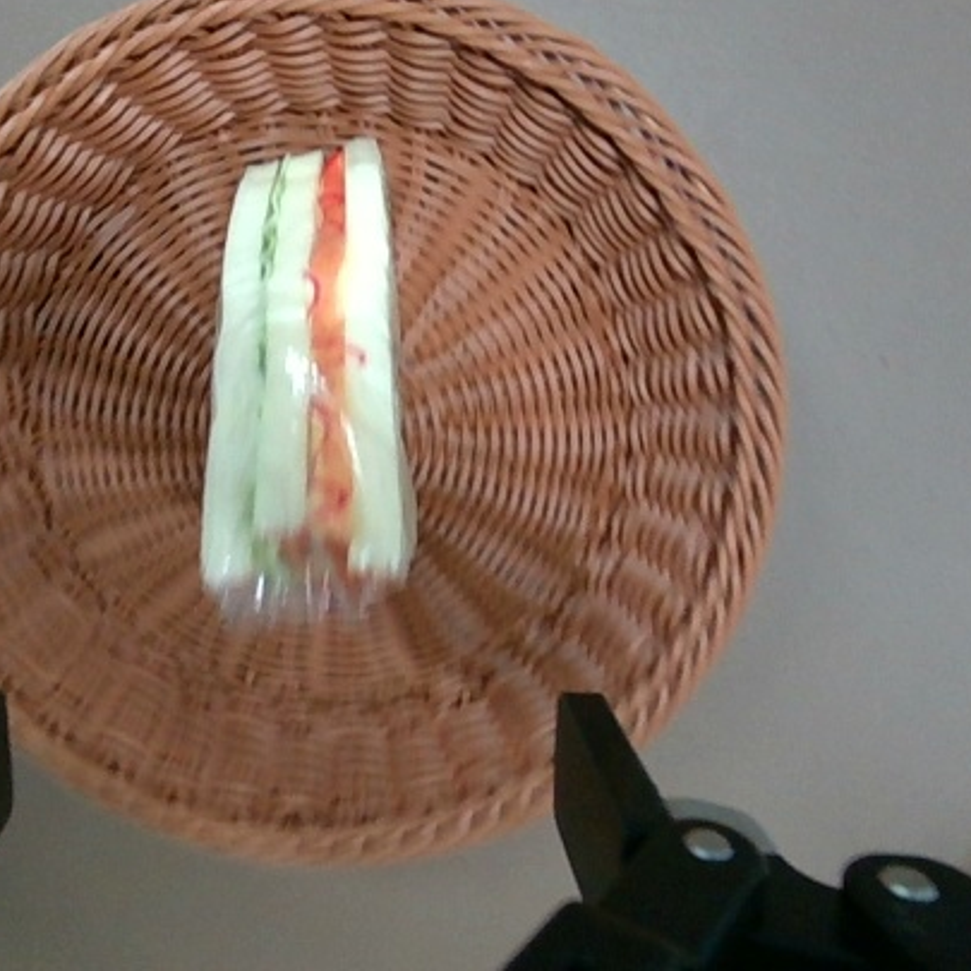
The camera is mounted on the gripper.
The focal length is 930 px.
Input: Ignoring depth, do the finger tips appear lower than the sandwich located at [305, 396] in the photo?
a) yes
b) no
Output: a)
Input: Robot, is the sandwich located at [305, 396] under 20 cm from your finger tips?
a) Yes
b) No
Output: a)
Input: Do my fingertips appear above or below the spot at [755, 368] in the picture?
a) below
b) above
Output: a)
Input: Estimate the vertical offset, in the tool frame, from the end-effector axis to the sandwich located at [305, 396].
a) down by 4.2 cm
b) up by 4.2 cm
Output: b)
